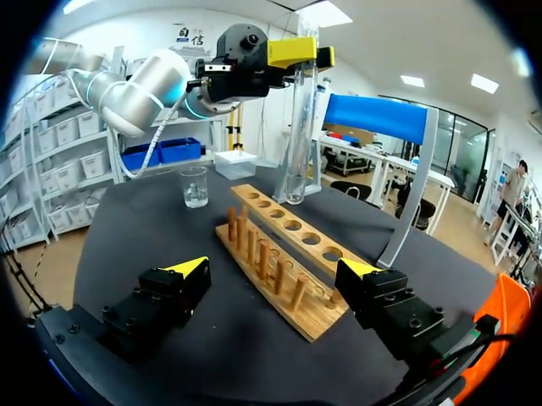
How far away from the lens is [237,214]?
379 millimetres

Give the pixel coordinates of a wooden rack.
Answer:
(310, 312)

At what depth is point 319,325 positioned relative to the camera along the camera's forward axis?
15.3 centimetres

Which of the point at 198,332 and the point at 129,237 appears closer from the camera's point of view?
the point at 198,332

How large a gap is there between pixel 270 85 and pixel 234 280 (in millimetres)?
263

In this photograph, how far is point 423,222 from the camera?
37.85 inches

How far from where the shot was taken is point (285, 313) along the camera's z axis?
0.556 ft

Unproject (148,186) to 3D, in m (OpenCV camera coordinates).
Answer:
(-0.410, -0.036, 0.476)

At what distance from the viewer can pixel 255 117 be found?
245.4 centimetres

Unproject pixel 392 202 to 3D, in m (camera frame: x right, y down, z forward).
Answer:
(1.846, 0.081, 2.361)

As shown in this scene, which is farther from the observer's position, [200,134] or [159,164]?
[200,134]

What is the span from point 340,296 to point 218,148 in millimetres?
2153

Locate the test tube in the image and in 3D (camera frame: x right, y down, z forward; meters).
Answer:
[301, 128], at (0.023, -0.061, 0.148)

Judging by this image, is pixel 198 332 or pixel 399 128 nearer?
pixel 198 332

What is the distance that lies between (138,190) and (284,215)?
1.632 feet

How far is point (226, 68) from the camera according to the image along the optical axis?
0.486 feet

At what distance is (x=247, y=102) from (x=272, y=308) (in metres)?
2.60

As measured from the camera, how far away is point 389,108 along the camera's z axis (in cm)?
23.0

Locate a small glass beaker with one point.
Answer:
[193, 185]

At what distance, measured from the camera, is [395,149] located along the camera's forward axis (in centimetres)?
467.2
